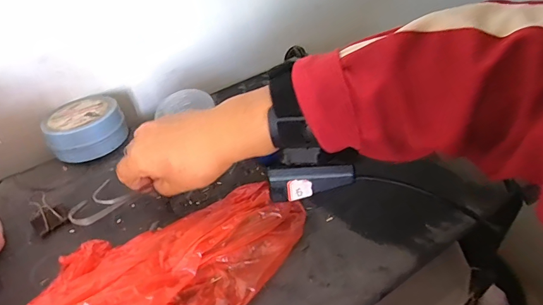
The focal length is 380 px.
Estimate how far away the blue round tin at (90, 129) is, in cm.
47.0
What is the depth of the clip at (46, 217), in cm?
38.0
